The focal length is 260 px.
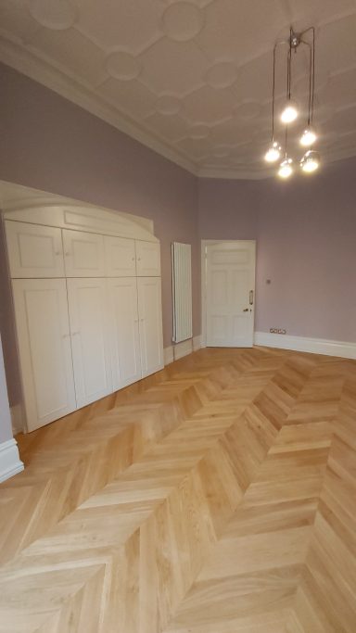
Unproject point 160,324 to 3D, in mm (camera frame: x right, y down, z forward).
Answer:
(-268, 130, 4043)

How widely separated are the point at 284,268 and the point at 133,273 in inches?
120

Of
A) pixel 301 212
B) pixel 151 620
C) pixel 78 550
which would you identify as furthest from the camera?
pixel 301 212

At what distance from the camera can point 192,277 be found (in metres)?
4.91

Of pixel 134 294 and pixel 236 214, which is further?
pixel 236 214

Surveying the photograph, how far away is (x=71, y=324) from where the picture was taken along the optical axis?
2.79 m

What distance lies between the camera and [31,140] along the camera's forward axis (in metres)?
2.45

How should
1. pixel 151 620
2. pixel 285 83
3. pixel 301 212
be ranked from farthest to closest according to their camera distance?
pixel 301 212, pixel 285 83, pixel 151 620

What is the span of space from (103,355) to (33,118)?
8.23 ft

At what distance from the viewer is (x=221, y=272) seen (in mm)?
5152

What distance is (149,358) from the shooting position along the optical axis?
3898 mm

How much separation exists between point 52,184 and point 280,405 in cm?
339

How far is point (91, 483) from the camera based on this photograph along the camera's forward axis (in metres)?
1.89

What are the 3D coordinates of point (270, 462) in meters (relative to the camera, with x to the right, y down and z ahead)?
(0.73, 1.16, 2.04)

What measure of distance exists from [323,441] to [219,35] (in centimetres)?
367

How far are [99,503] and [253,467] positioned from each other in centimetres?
114

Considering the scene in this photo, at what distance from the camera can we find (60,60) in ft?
8.03

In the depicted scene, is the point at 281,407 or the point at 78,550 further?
the point at 281,407

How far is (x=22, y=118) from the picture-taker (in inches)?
93.7

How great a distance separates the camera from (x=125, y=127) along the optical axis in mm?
3355

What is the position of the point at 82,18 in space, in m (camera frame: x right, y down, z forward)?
(-0.77, -2.41, 2.09)

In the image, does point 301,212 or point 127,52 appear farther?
point 301,212

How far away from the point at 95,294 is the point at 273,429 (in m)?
2.36
